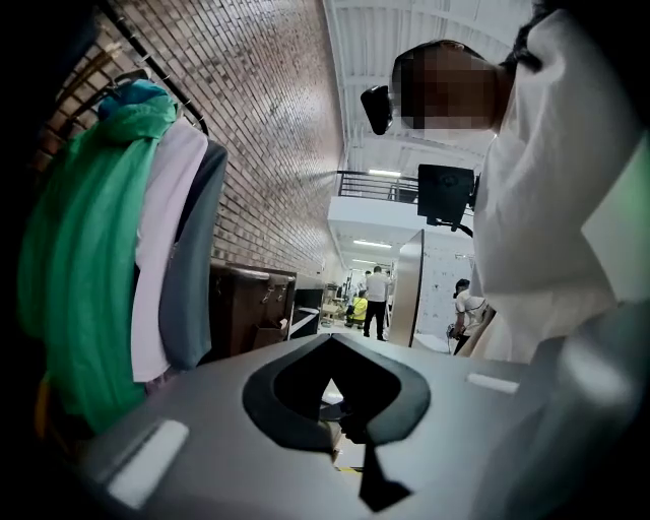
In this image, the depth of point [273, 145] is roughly 1080 mm.
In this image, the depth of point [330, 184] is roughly 3112 mm.
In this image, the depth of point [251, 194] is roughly 973 mm.
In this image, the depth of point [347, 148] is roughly 3914 mm.
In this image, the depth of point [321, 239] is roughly 3032 mm.
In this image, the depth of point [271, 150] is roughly 1076 mm.
